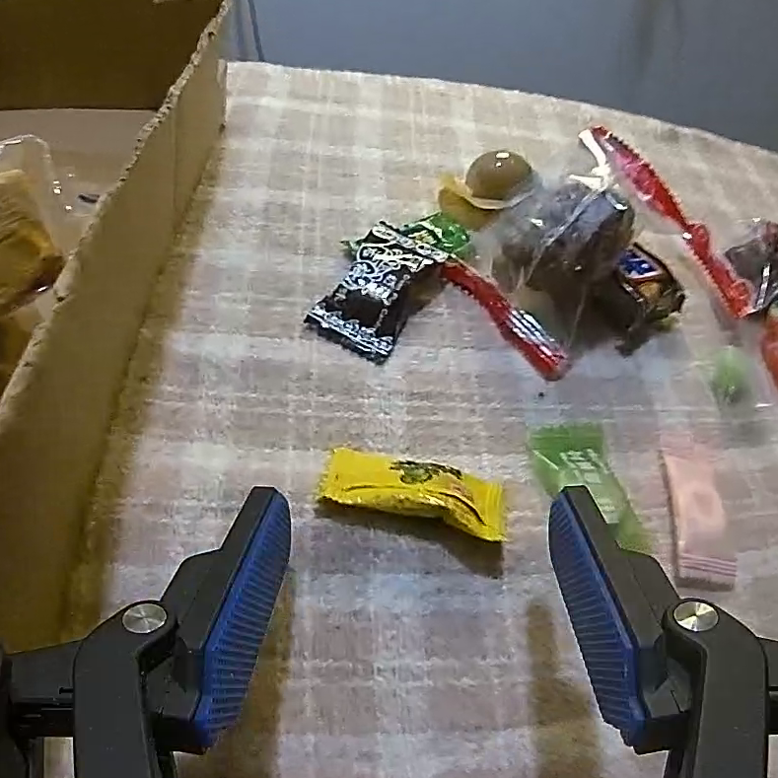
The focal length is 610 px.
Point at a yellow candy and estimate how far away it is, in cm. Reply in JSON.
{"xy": [413, 493], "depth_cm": 14.1}
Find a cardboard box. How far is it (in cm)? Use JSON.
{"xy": [117, 320], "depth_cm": 14.1}
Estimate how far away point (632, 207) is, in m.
0.193
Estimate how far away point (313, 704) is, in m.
0.114
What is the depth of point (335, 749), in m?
0.108
